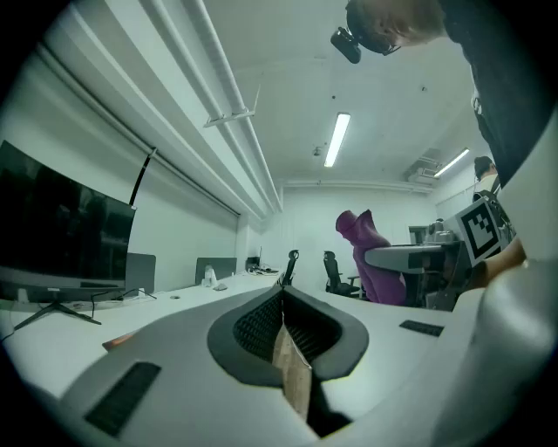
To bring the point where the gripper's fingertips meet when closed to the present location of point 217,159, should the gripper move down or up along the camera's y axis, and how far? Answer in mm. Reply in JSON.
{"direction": "up", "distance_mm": 715}

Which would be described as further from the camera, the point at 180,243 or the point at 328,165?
the point at 328,165

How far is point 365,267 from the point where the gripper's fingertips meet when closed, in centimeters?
12.6

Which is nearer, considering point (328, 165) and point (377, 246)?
point (377, 246)

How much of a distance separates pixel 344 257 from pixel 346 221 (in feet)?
10.341

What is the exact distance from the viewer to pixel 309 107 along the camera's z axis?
1.688 meters

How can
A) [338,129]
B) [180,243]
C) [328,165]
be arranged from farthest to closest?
[328,165]
[338,129]
[180,243]

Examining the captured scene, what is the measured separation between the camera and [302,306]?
0.080 metres

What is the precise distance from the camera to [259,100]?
1.558 meters

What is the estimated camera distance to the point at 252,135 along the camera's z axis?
981mm

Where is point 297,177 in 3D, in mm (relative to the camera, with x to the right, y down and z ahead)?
(447, -1163, 3302)

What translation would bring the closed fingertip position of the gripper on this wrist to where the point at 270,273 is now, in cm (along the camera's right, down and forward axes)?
(-16.7, 78.1, 194.0)

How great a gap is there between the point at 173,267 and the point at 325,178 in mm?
3512

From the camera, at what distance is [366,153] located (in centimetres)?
247.2

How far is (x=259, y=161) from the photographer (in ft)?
4.338

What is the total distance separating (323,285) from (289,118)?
3426 mm

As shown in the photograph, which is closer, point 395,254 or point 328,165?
point 395,254

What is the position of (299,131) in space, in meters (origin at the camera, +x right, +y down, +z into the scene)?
(0.351, -1.688, 2.146)

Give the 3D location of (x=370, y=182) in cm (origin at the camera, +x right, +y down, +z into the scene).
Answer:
(234.0, -102.3, 294.6)

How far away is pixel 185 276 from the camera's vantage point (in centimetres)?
110.4

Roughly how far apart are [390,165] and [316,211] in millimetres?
2388

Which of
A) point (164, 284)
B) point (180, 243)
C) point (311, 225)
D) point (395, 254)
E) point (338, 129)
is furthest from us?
point (311, 225)

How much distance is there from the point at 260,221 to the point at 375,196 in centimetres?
316.5

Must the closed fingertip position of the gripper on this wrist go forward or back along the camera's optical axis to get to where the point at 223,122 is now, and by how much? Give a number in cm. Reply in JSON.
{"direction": "forward", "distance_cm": 69.8}

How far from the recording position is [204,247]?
1443 millimetres

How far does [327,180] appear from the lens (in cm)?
310.0

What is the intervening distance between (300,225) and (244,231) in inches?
56.70
